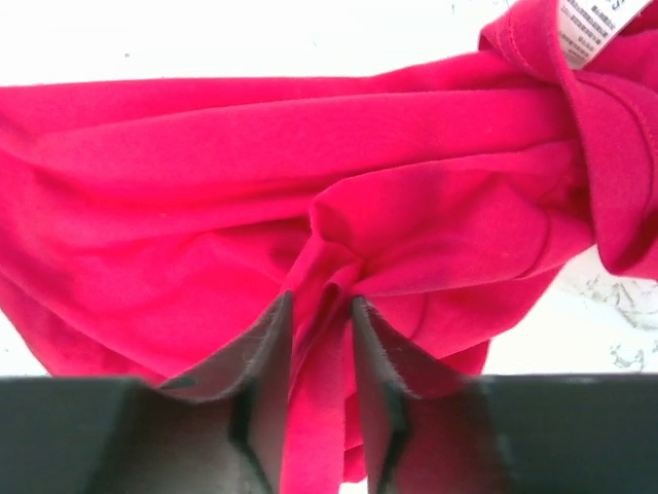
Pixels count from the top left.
The difference in camera distance, the spot at 225,269 minus the spot at 277,389, is 118 millimeters.
From where the picture was taken, the spot at 187,167 is about 194 millimeters away.
Along the camera's viewing axis, the spot at 569,334 is 184 millimeters out.
In this image, the depth of the spot at 439,276 is roughly 150 millimeters.
The vector from the spot at 225,269 to the spot at 439,276 has a length of 113 millimeters.
The distance from the camera to the spot at 83,79 is 246 millimeters.
Seen from the camera, the spot at 560,474 lies at a depth of 29 millimeters.
